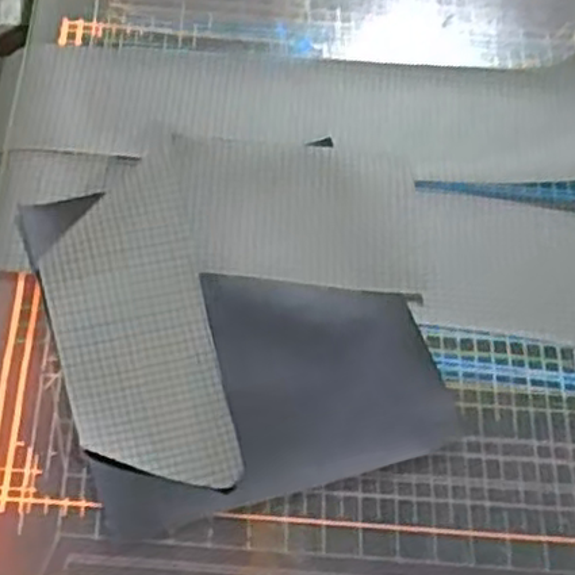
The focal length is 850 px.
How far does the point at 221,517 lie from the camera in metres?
0.43

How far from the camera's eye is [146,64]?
0.54 m

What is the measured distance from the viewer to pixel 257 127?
0.53m

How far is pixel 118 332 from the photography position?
0.46 metres

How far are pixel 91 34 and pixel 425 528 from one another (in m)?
0.36

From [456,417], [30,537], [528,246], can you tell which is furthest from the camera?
[528,246]

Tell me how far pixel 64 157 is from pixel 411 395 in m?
0.25

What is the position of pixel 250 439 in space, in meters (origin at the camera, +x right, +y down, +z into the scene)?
(-0.020, 0.081, 0.454)

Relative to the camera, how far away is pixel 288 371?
1.553ft

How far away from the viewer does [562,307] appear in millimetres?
505

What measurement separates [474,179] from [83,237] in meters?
0.24

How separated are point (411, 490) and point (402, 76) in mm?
266

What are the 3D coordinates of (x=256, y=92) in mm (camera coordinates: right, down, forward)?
(-20, -123, 537)

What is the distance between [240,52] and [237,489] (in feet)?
0.92

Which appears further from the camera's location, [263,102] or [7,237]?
[263,102]

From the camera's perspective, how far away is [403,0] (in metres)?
0.58

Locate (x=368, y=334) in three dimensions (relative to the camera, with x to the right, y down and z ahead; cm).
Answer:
(4.5, 2.7, 48.6)

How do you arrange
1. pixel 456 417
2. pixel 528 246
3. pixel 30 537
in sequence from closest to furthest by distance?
pixel 30 537 < pixel 456 417 < pixel 528 246

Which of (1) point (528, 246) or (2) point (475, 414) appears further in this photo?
(1) point (528, 246)

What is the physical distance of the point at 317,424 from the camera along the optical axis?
462mm

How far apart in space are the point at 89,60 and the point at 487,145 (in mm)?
255

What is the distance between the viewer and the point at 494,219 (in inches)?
20.77

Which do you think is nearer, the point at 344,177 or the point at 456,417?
the point at 456,417
